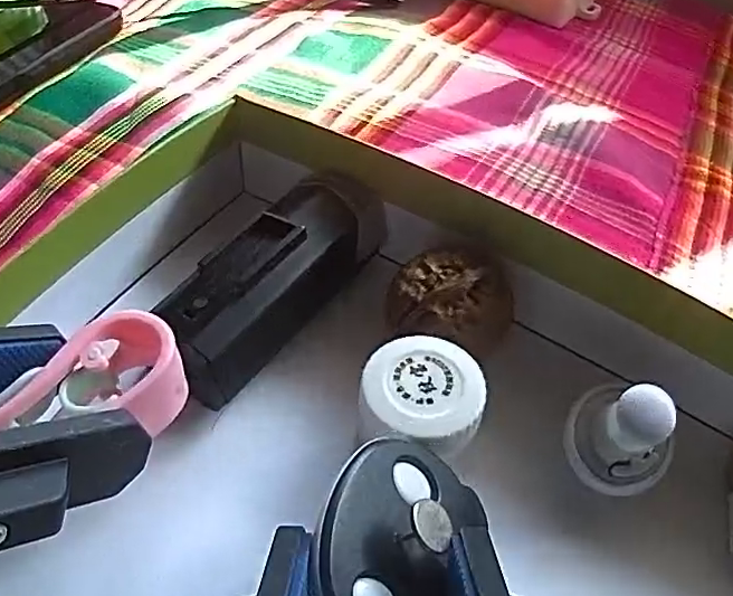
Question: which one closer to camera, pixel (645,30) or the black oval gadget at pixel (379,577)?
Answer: black oval gadget at pixel (379,577)

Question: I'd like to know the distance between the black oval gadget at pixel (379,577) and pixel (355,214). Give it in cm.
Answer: 9

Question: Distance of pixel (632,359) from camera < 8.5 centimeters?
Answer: No.

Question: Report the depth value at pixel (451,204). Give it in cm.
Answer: 17

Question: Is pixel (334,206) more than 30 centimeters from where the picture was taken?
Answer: No.

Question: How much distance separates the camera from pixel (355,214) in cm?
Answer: 17

